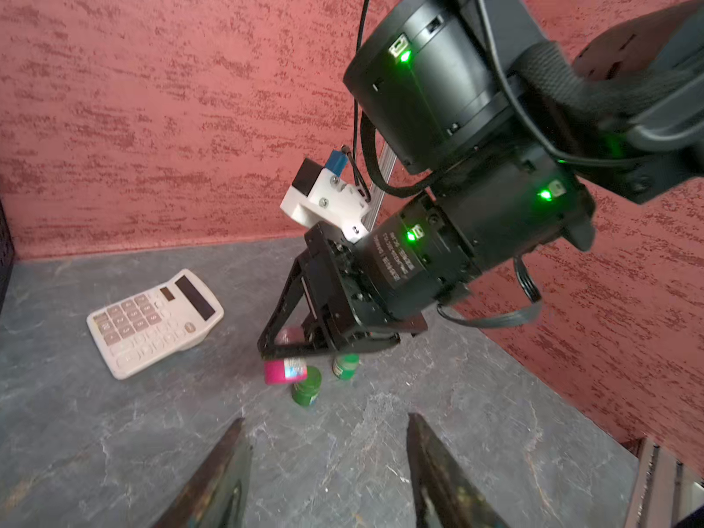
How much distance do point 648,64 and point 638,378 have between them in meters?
0.630

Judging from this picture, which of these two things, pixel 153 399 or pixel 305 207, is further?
pixel 153 399

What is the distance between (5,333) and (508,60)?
1.805ft

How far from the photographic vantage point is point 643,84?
0.392 ft

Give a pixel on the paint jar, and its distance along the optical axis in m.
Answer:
(284,372), 0.204 m

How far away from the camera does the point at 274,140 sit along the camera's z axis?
61.8 centimetres

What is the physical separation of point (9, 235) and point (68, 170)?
0.123 metres

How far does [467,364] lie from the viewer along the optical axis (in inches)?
22.25

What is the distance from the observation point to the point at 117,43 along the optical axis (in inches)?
15.48

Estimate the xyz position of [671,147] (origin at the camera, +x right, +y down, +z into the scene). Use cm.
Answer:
(10.8, -3.7, 11.0)

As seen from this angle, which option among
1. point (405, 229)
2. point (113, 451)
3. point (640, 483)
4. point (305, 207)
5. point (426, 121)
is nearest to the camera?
point (426, 121)

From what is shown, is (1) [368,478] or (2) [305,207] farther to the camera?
(1) [368,478]

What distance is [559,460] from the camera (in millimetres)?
460

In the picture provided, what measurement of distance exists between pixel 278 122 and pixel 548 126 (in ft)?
1.871

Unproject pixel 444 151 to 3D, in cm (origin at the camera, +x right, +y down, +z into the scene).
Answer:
(4.0, -4.7, 13.6)

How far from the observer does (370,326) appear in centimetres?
15.5

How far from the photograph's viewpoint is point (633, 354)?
55.8 cm

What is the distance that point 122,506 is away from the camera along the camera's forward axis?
249 millimetres
